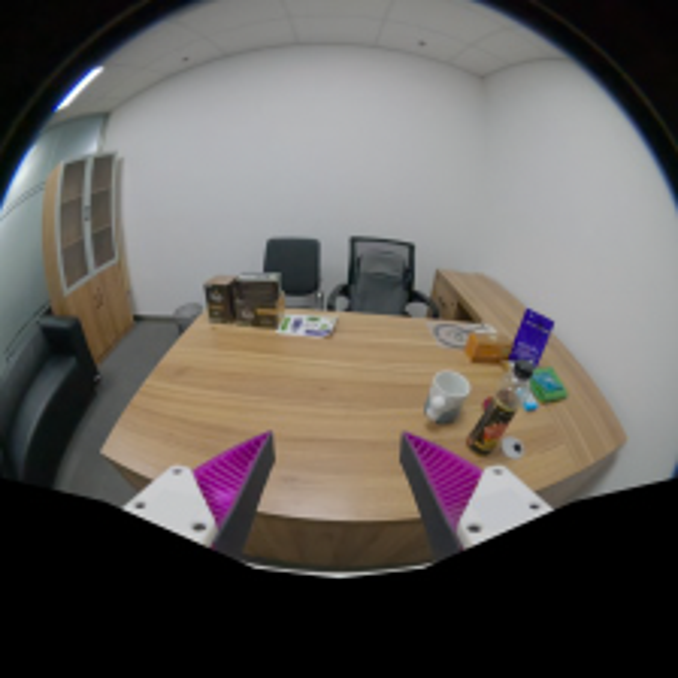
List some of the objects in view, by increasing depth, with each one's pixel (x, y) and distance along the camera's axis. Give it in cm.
- clear plastic bottle: [503, 407], 41.5 cm
- white mug: [449, 391], 59.0 cm
- green packet: [546, 382], 63.9 cm
- purple box: [534, 331], 71.5 cm
- orange box: [479, 346], 74.3 cm
- brown cardboard box: [219, 292], 80.5 cm
- brown cardboard box: [258, 298], 80.5 cm
- white paper booklet: [292, 325], 88.5 cm
- white paper booklet: [452, 334], 91.0 cm
- wooden cabinet: [452, 307], 138.9 cm
- black office chair: [379, 270], 152.0 cm
- black office chair: [298, 258], 172.4 cm
- gray trash bin: [186, 313], 178.9 cm

